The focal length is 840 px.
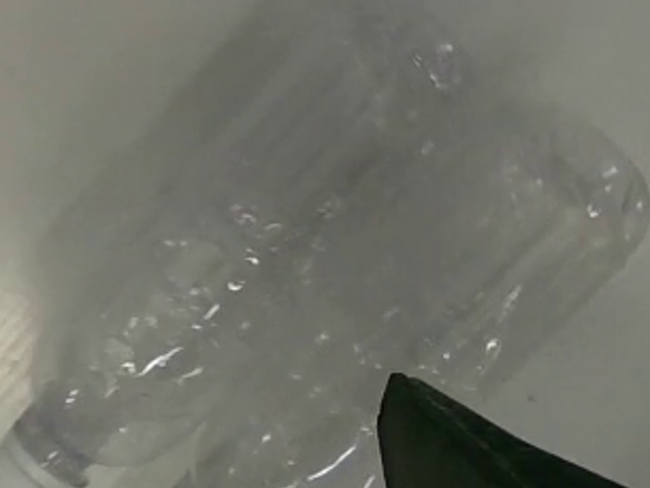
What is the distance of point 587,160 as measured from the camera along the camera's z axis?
0.334m

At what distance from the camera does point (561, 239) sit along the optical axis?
0.334 m

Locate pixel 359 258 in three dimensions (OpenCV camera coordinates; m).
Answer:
(0.012, 0.006, 0.315)

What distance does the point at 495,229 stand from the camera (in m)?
0.327

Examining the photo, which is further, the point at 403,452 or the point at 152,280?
the point at 152,280

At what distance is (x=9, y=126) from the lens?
11.18 inches

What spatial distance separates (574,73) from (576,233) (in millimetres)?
59

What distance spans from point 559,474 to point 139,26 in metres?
0.237

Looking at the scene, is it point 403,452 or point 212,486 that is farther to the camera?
point 212,486

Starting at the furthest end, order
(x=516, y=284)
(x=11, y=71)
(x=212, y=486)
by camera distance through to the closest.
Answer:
1. (x=516, y=284)
2. (x=212, y=486)
3. (x=11, y=71)

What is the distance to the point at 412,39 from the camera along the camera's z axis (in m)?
0.316

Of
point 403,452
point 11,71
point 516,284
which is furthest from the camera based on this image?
point 516,284

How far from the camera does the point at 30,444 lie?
291 millimetres

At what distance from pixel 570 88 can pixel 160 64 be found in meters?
0.151

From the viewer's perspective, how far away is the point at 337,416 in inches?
12.48

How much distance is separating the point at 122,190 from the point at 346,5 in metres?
0.104

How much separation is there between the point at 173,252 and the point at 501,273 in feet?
0.406

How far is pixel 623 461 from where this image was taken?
34.6cm

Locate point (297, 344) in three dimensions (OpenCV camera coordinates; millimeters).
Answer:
(-11, 37, 312)

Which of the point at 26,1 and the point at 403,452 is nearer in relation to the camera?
the point at 403,452

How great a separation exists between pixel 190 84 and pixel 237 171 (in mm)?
35

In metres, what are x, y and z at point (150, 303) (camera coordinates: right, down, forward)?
(-0.063, 0.022, 0.298)

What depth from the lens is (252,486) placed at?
1.022ft
